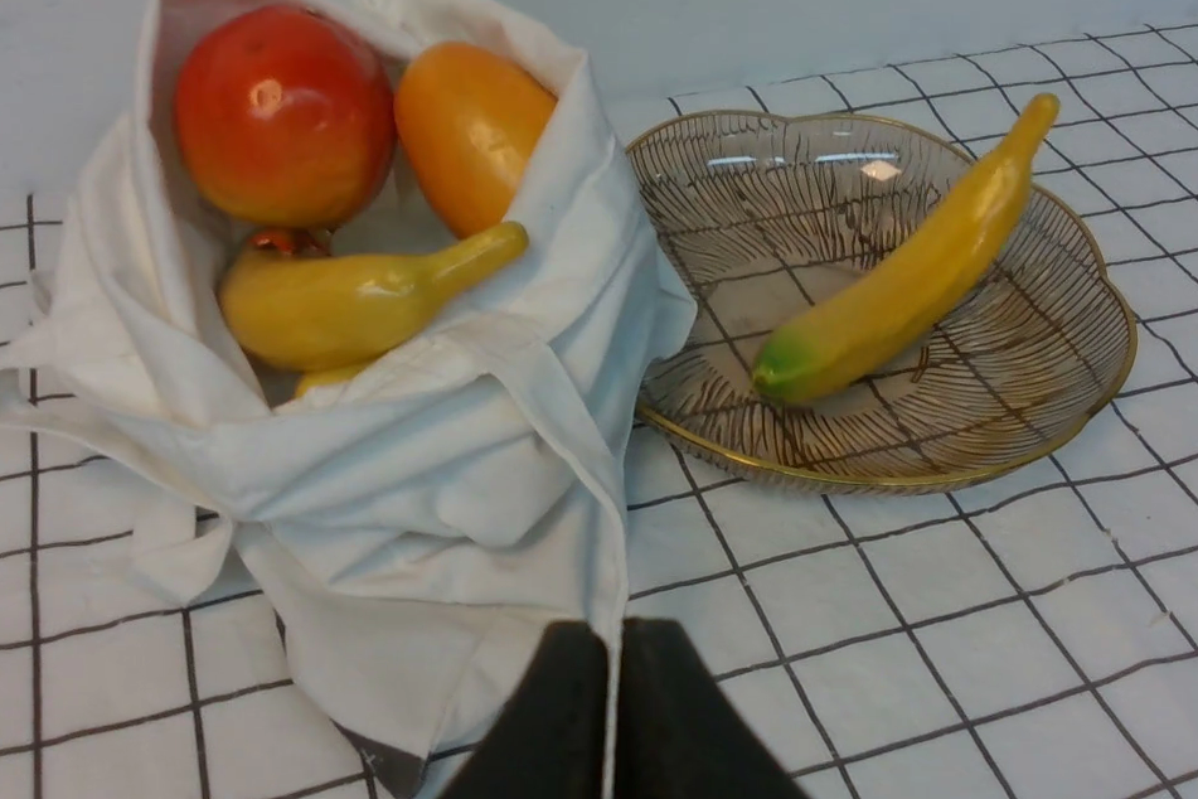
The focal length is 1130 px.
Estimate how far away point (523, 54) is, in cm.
38.8
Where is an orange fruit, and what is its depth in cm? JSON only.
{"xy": [470, 130], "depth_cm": 37.9}
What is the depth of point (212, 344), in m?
0.35
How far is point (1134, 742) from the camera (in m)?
0.38
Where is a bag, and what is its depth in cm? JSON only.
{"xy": [412, 458], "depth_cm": 35.1}
